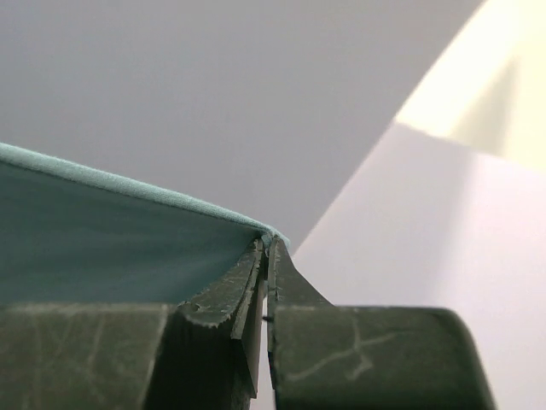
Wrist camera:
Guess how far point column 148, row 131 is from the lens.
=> I'd say 67.5 cm.
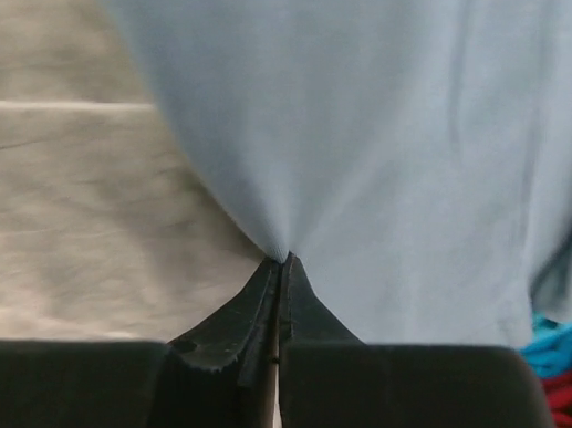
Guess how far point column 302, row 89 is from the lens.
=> I'd say 11.6 cm.
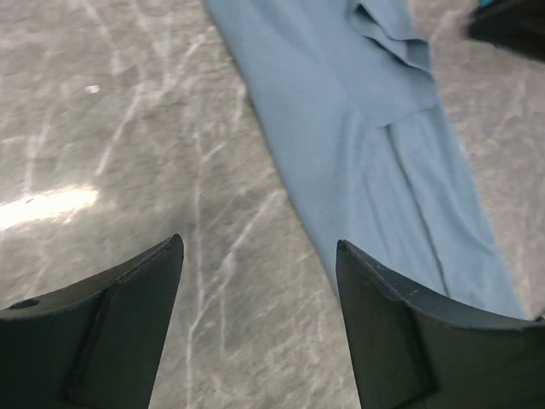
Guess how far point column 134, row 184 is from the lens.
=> I'd say 26.9 cm.
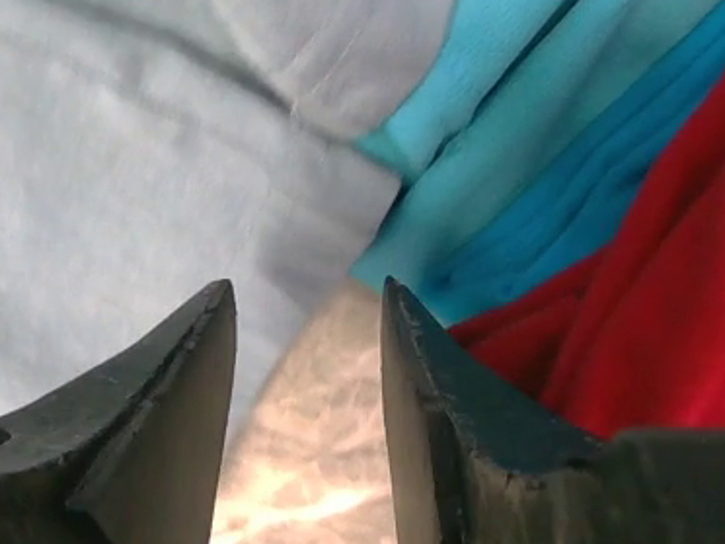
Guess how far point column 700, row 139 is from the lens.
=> I'd say 12.4 cm.
